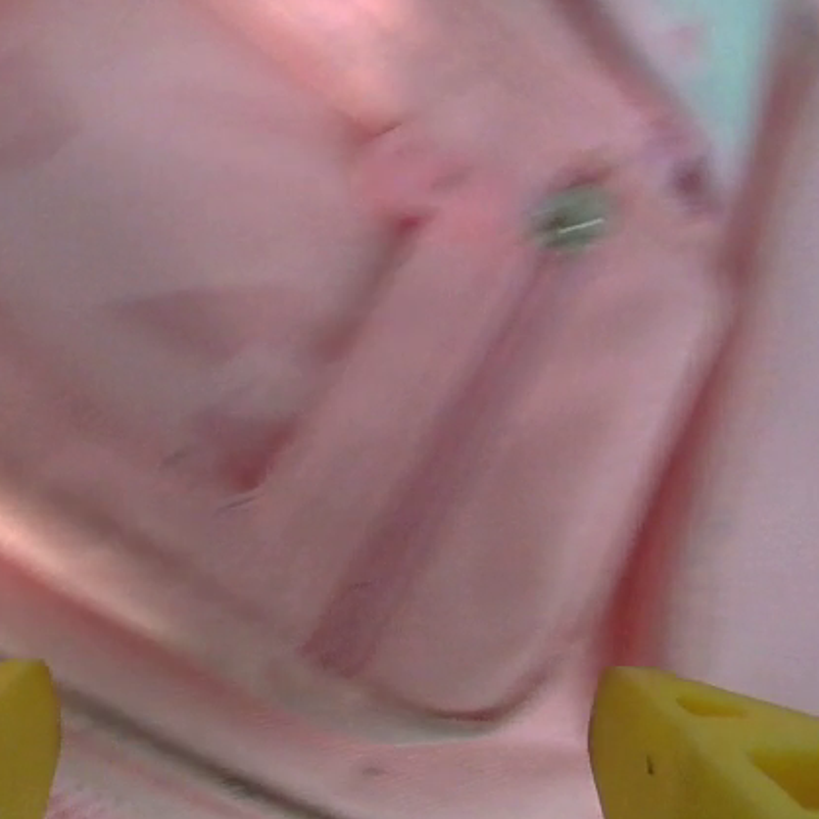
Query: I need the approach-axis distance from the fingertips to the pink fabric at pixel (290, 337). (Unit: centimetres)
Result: 6.3 centimetres.
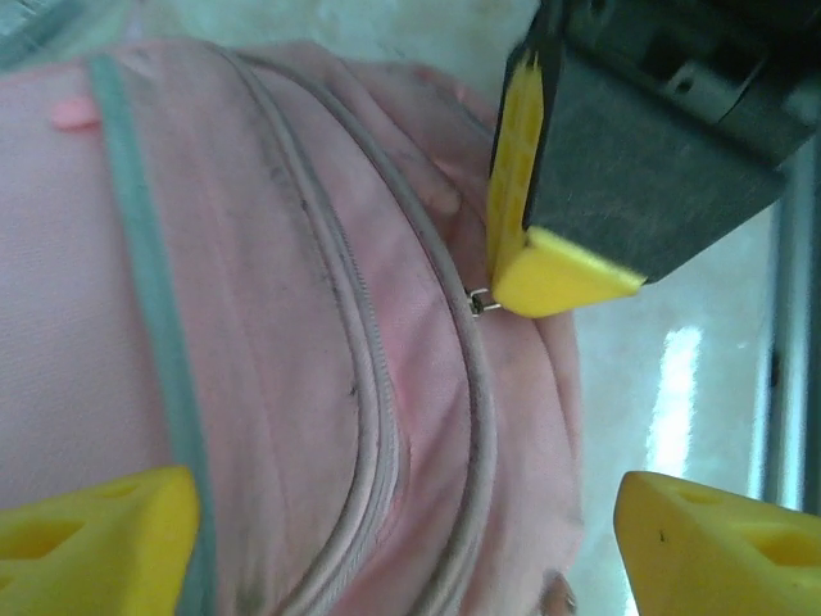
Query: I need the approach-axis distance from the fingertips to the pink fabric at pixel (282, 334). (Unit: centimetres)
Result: 5.9 centimetres.
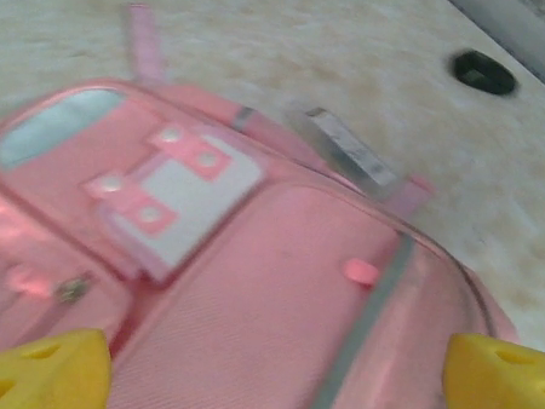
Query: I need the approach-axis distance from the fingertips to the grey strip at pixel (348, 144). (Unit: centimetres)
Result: 38.9 centimetres.
